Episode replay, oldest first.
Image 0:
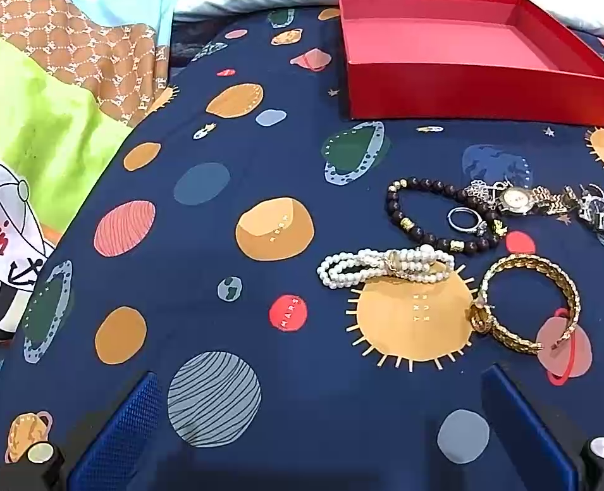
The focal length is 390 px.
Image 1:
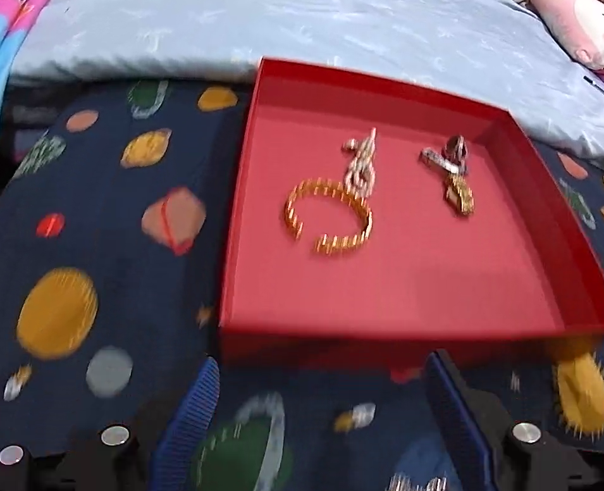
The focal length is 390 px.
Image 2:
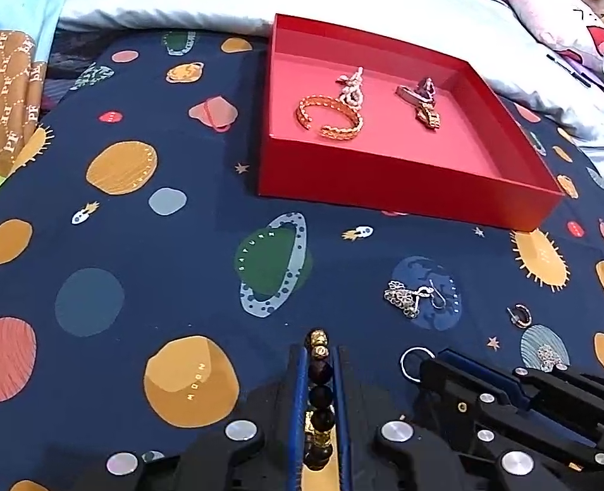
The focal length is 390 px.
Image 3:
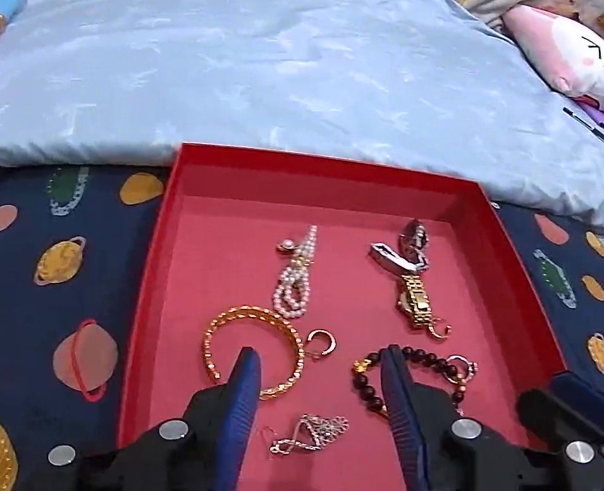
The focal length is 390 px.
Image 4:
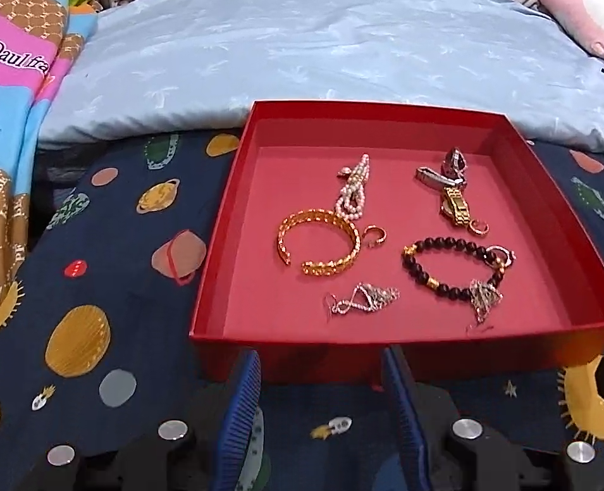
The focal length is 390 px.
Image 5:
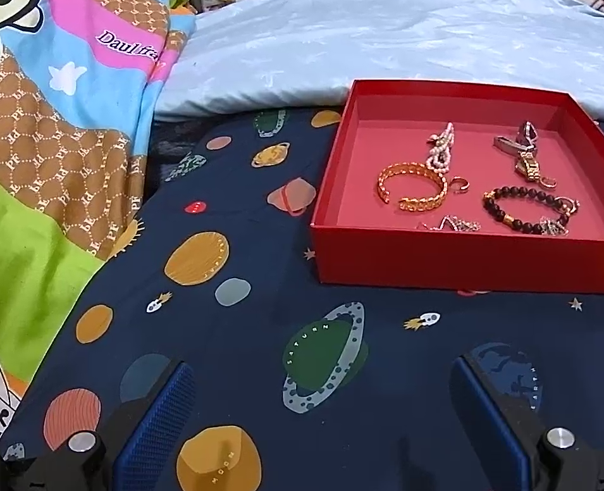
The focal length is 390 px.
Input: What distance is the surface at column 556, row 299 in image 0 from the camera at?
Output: 179 millimetres
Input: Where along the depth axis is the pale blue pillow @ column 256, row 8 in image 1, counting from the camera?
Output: 401 millimetres
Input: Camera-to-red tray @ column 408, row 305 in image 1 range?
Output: 228 millimetres
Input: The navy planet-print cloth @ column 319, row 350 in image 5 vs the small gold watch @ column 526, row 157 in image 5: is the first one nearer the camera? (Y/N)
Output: Y
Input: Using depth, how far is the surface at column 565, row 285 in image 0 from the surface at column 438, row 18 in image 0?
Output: 387 millimetres
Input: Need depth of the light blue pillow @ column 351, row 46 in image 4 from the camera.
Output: 477 millimetres
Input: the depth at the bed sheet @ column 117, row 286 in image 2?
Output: 197 millimetres
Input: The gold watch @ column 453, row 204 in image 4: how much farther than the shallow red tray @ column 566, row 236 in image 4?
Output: 54 millimetres
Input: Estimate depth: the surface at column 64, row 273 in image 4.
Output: 262 millimetres
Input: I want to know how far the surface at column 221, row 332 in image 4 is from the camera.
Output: 217 millimetres
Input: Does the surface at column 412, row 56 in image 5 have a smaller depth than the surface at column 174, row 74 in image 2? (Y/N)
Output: N
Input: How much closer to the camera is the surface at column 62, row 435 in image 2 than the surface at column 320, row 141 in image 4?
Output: 214 millimetres
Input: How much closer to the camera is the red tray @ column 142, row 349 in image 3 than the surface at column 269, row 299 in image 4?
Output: 70 millimetres
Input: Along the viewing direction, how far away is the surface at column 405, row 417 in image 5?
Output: 180 millimetres
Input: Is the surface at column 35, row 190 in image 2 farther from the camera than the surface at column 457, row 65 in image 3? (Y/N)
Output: N
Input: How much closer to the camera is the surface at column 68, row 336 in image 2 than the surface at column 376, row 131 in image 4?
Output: 176 millimetres
